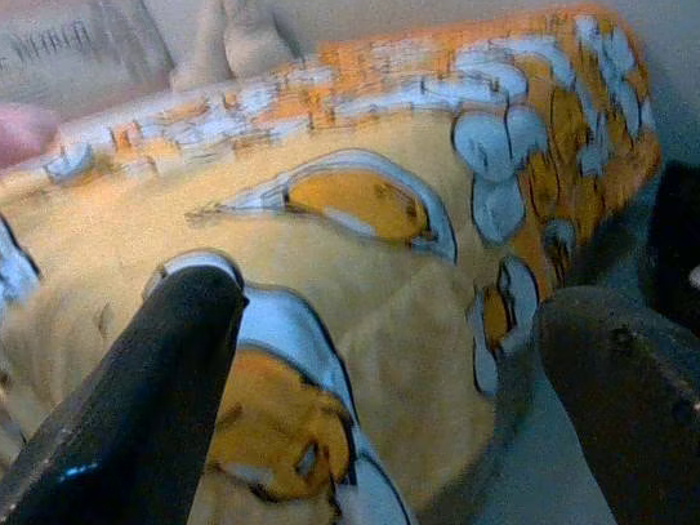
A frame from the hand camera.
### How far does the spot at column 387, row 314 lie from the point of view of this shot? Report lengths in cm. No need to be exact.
48 cm.

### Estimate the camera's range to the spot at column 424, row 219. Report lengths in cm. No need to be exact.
56 cm.

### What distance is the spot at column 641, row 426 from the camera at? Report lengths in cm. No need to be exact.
7 cm.

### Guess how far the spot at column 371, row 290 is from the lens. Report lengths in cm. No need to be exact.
48 cm.

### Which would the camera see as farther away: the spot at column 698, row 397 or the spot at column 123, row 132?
The spot at column 123, row 132.

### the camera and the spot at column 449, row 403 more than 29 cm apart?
Yes.

